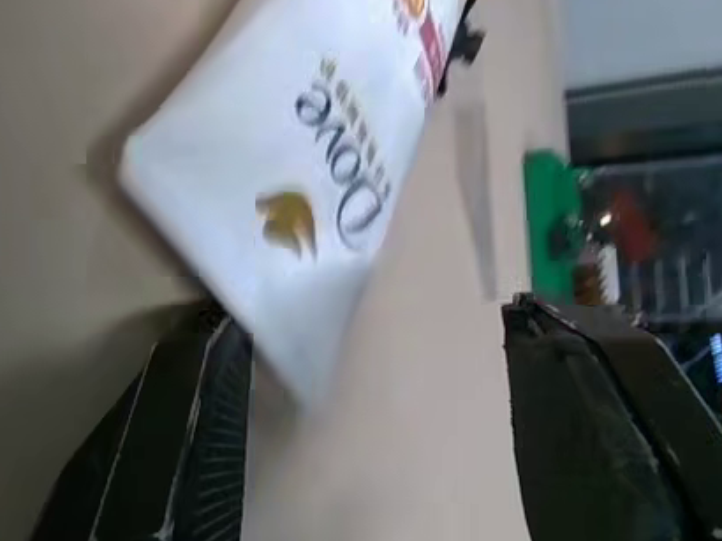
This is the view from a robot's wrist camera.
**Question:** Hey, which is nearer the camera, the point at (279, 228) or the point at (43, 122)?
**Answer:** The point at (43, 122), by the look of it.

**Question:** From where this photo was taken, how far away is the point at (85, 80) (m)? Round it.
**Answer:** Somewhere near 0.08m.

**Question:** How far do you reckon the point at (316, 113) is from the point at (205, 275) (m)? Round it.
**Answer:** They're about 0.03m apart.

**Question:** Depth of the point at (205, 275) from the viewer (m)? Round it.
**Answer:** Estimated at 0.09m.

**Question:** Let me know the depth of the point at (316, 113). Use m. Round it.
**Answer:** Around 0.10m.

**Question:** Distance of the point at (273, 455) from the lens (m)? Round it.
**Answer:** The depth is 0.10m.

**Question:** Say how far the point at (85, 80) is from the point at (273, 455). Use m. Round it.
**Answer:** That's roughly 0.06m.

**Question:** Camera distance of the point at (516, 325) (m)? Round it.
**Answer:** Looks like 0.10m.

